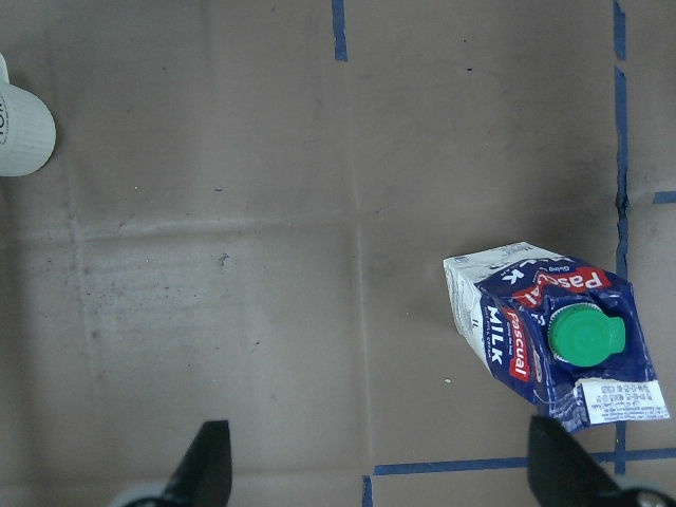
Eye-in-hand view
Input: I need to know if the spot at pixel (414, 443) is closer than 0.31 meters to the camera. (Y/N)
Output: N
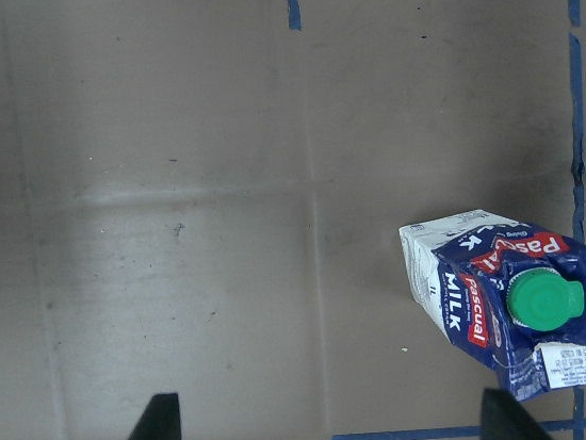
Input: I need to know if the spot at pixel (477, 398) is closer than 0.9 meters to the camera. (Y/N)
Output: Y
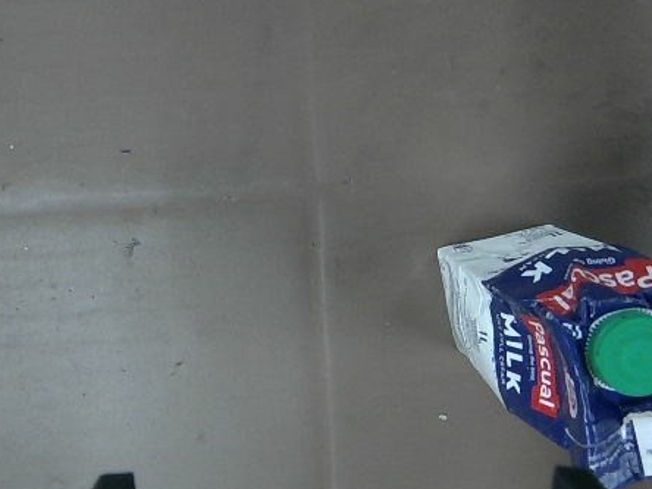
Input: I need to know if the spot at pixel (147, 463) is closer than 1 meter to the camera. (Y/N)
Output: Y
